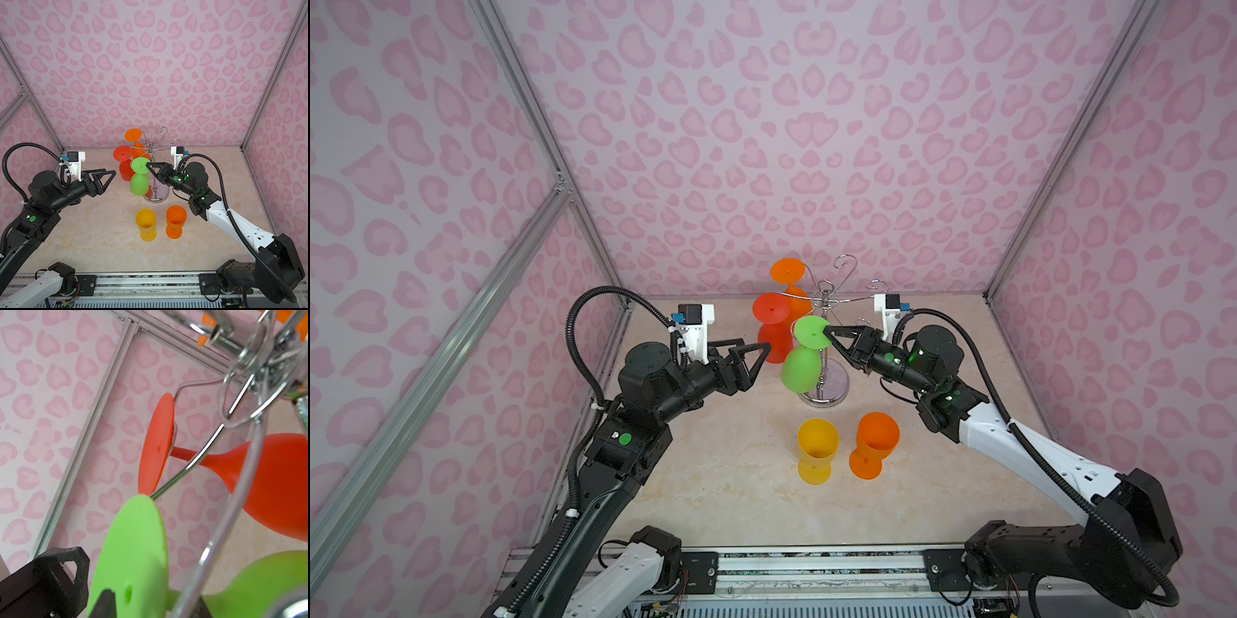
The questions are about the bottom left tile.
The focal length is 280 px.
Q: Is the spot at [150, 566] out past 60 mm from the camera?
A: yes
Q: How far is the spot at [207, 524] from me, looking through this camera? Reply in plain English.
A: Seen from the camera, the spot at [207, 524] lies at a depth of 79 cm.
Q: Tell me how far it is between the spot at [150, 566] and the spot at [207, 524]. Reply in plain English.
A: The distance from the spot at [150, 566] to the spot at [207, 524] is 73 cm.
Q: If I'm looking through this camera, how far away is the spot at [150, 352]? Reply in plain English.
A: The spot at [150, 352] has a depth from the camera of 76 cm.
